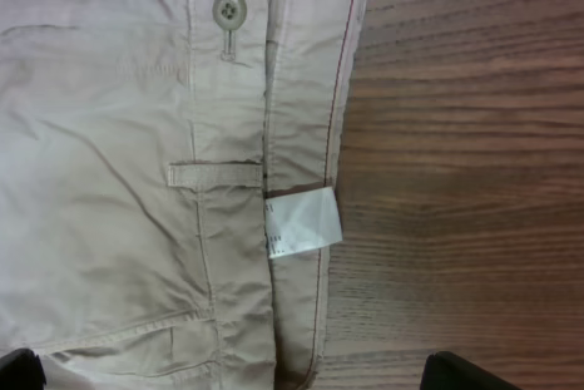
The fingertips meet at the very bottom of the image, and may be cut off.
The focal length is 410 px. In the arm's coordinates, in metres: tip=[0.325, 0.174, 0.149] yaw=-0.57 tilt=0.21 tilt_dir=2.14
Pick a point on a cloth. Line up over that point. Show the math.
Cloth: at (67, 151)
Spot straight below the gripper: (285, 195)
Error right in the picture ≈ -0.144 m
Error up in the picture ≈ 0.021 m
Picture right, in the arm's axes = (cos(yaw), sin(yaw)) = (cos(-0.57), sin(-0.57)) = (0.842, -0.540)
Picture up, in the arm's axes = (-sin(yaw), cos(yaw)) = (0.540, 0.842)
Move = error right · picture right + error up · picture up = -0.144 · (0.842, -0.540) + 0.021 · (0.540, 0.842) = (-0.110, 0.095) m
New position = tip + move = (0.325, 0.174) + (-0.110, 0.095) = (0.215, 0.269) m
Length of the move = √((-0.110)² + 0.095²) = 0.145 m
Already lined up (within 0.02 m)? 0.145 ≥ 0.02, so no
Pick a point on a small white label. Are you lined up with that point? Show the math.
Small white label: at (303, 225)
Spot straight below the gripper: (285, 195)
Error right in the picture ≈ 0.011 m
Error up in the picture ≈ -0.018 m
Picture right, in the arm's axes = (cos(yaw), sin(yaw)) = (cos(-0.57), sin(-0.57)) = (0.842, -0.540)
Picture up, in the arm's axes = (-sin(yaw), cos(yaw)) = (0.540, 0.842)
Move = error right · picture right + error up · picture up = 0.011 · (0.842, -0.540) + (-0.018) · (0.540, 0.842) = (0.000, -0.021) m
New position = tip + move = (0.325, 0.174) + (0.000, -0.021) = (0.325, 0.153) m
Length of the move = √(0.000² + (-0.021)²) = 0.021 m
Lined up (within 0.02 m)? 0.021 ≥ 0.02, so no
